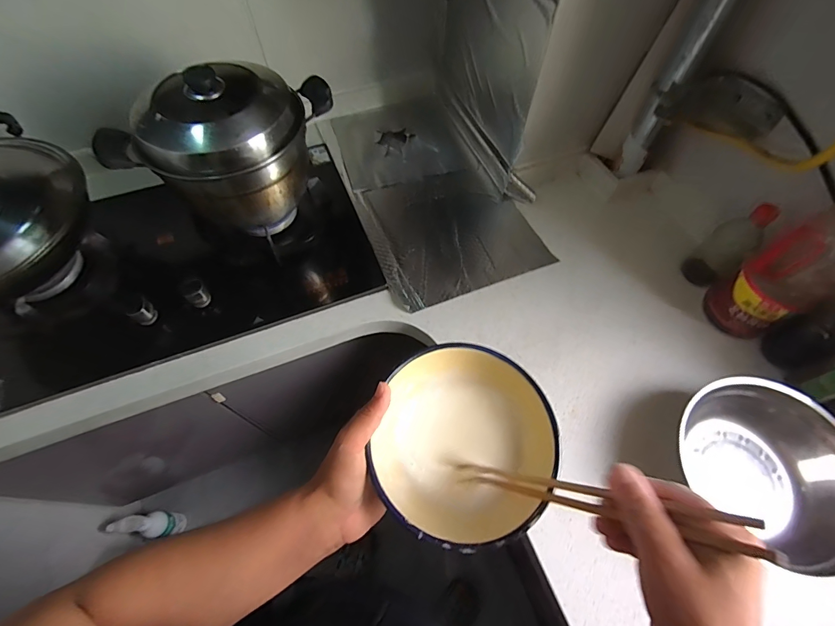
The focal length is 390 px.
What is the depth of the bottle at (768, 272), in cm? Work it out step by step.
Edge pixels: (705, 315), (834, 240)
True size: about 23.5 cm
Apparent size = sqrt((834 - 705)^2 + (315 - 240)^2) = 149 px
Distance from the camera = focal length * true size / apparent size = 390 * 23.5 / 149 = 61.5 cm
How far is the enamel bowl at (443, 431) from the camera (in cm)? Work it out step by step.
Edge pixels: (464, 343), (464, 552)
True size: about 20.2 cm
Apparent size = 552 - 343 = 209 px
Distance from the camera = focal length * true size / apparent size = 390 * 20.2 / 209 = 37.7 cm
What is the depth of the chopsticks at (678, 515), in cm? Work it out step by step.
Edge pixels: (461, 479), (781, 554)
True size: about 25.6 cm
Apparent size = sqrt((781 - 461)^2 + (554 - 479)^2) = 329 px
Distance from the camera = focal length * true size / apparent size = 390 * 25.6 / 329 = 30.3 cm
